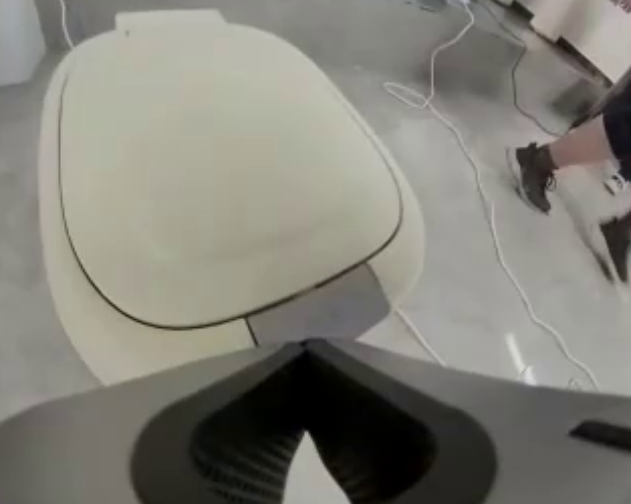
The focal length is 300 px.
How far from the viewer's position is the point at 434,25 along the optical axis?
0.864 meters

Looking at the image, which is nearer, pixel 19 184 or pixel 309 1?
pixel 19 184

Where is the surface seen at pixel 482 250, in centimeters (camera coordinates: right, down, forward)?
(42.9, 0.8, 74.5)

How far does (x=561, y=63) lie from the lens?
132.7cm

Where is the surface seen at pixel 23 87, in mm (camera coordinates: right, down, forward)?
(-724, -373, 489)

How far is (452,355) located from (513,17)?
242.5cm

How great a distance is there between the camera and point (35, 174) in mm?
443

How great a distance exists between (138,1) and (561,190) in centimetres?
162.3

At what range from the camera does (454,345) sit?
60.1cm

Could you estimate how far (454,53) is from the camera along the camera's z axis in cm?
99.6

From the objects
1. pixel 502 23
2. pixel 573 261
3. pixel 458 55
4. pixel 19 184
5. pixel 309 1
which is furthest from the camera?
pixel 502 23

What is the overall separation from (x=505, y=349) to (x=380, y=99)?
2.579 ft

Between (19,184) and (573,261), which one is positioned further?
(573,261)

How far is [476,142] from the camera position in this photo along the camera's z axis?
3.198ft

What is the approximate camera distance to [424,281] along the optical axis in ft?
2.121

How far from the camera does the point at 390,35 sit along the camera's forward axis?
0.863 meters

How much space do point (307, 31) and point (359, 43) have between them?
197 millimetres

